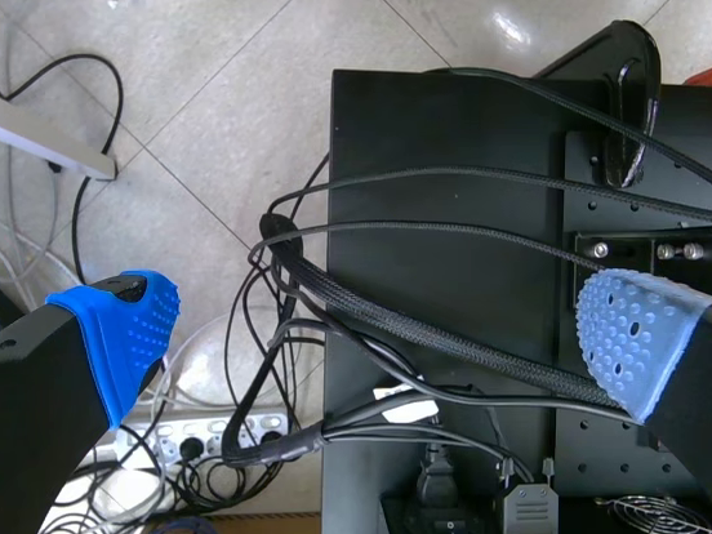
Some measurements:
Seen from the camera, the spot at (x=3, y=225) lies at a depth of 82.7 cm.
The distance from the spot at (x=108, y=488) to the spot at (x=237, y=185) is 54.7 cm.
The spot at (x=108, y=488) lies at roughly 81.3 cm from the camera.
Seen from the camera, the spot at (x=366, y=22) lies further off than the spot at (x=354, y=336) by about 54.8 cm.
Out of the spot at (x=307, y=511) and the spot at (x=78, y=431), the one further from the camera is the spot at (x=307, y=511).
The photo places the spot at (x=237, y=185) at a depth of 85.9 cm.
